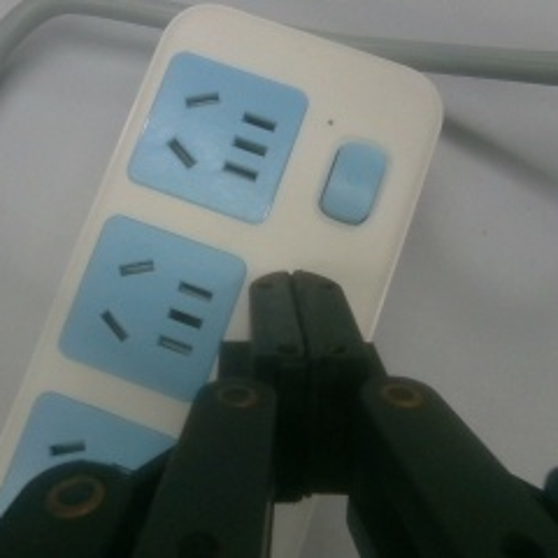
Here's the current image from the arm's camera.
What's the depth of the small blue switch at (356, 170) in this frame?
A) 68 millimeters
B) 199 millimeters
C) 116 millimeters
C)
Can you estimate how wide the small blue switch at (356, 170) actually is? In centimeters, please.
1.1 centimeters
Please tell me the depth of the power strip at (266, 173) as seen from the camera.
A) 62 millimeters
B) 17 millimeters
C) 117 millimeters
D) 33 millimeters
C)
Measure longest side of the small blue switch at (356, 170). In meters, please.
0.019 meters
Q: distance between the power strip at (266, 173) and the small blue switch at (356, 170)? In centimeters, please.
2.1 centimeters
